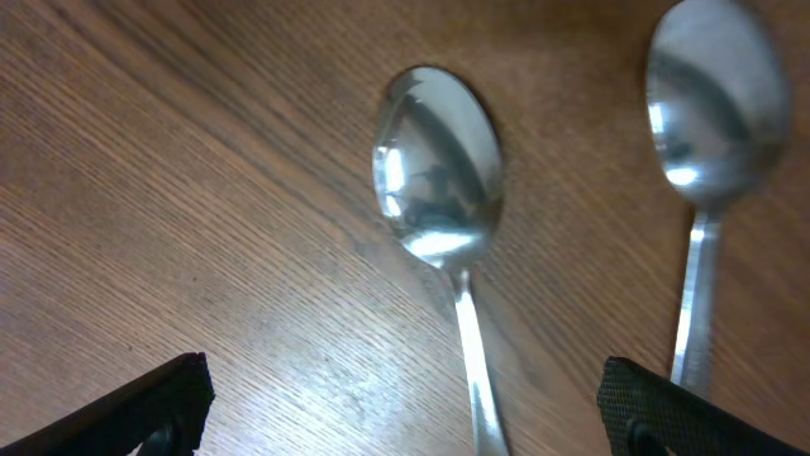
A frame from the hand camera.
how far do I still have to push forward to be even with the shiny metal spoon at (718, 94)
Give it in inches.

Approximately 2.9 in.

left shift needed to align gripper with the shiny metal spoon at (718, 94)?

no

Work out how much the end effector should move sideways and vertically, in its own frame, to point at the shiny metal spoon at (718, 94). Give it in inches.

Right 4.2 in and up 2.2 in.

